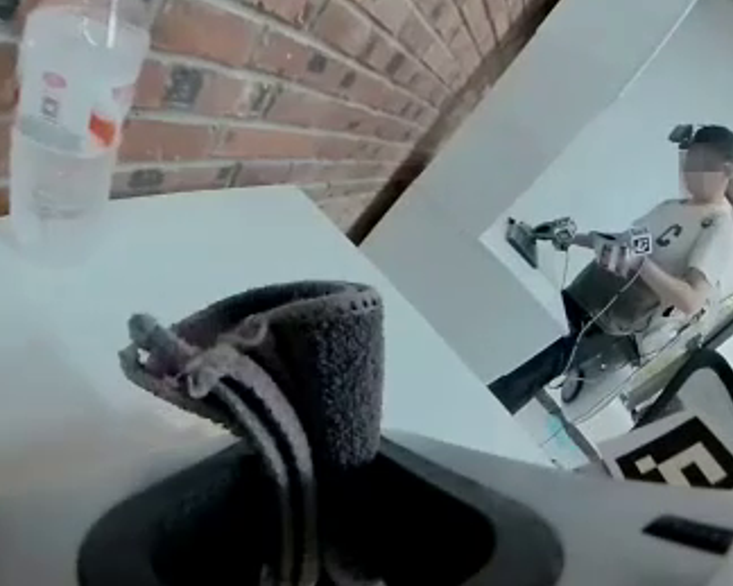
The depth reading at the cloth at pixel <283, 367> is 7.5 cm.
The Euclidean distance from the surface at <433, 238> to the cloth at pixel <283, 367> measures 94.7 cm.
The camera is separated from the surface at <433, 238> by 98.1 cm.
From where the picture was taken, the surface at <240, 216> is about 37.5 cm away.
